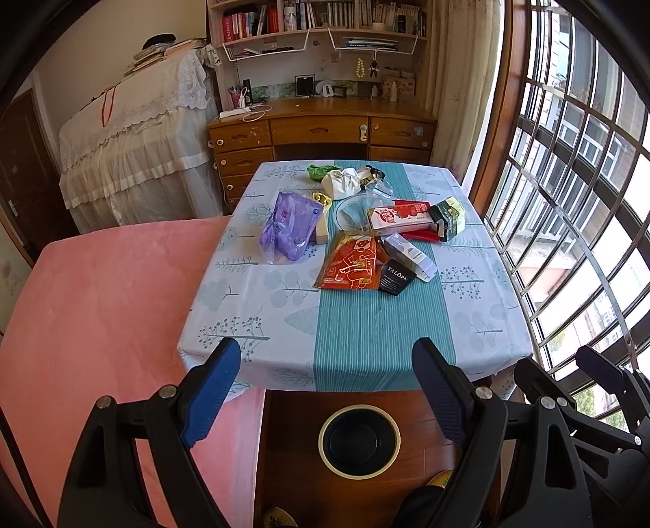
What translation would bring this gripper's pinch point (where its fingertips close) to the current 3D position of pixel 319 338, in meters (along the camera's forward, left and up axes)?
(0.259, 0.006, -0.066)

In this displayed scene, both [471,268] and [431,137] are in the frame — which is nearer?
[471,268]

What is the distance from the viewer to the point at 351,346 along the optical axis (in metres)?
0.379

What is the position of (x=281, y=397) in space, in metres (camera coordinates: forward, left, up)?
(0.917, 0.169, -0.495)

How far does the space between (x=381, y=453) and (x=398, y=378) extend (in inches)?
21.11

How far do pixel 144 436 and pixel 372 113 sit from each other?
4.265ft

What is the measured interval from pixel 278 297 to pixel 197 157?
119.2 centimetres

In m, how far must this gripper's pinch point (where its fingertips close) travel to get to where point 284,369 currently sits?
0.277

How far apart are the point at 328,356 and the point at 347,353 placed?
1.20 inches

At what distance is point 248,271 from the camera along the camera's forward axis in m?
0.483

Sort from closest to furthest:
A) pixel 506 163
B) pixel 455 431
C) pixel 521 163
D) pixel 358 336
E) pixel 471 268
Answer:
pixel 455 431 < pixel 358 336 < pixel 471 268 < pixel 521 163 < pixel 506 163

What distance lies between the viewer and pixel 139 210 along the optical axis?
1.273m

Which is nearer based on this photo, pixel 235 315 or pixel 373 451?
pixel 235 315

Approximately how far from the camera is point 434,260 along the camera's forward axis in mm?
484

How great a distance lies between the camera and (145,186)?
1.174 metres

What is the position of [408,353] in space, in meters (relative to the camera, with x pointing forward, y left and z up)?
(0.366, -0.134, -0.124)

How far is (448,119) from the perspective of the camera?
2.724 ft

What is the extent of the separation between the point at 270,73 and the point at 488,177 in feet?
4.678

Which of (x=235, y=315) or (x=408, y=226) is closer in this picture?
(x=235, y=315)

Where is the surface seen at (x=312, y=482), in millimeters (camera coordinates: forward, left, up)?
(695, 42, -774)

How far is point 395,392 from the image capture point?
90.8 centimetres

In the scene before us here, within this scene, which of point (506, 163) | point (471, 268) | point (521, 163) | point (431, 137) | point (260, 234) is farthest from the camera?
point (431, 137)

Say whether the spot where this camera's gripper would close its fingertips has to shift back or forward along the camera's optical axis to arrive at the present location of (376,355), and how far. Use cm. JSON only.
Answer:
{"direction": "forward", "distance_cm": 23.7}

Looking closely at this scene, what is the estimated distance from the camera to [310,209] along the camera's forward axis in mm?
505

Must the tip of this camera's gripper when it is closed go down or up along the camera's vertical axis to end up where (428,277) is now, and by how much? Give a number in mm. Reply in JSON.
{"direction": "up", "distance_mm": 30}

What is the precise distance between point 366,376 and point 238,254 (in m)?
0.352

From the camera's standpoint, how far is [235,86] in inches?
45.02
